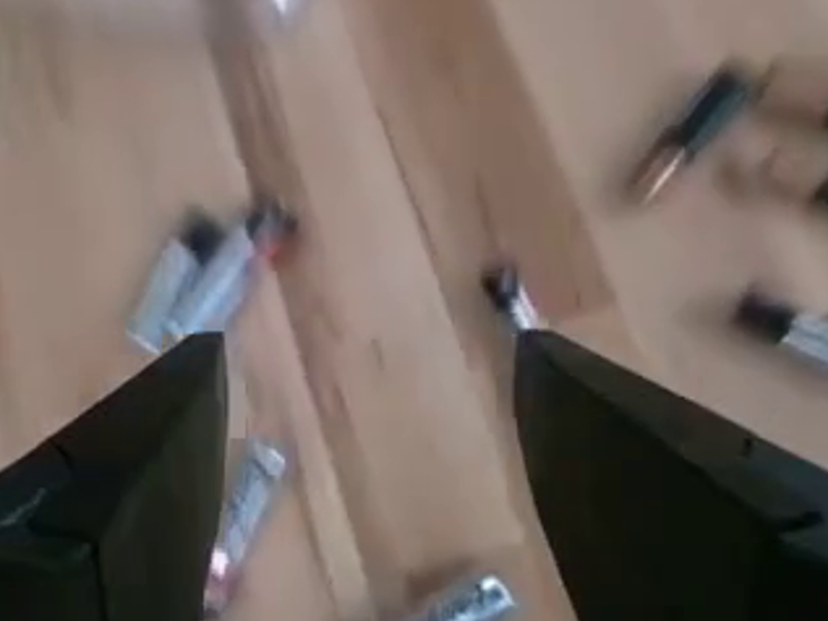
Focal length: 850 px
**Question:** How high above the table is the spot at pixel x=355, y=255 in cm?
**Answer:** 0.0

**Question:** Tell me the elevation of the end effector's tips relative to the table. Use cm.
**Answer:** 12.9

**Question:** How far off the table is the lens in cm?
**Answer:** 23.9

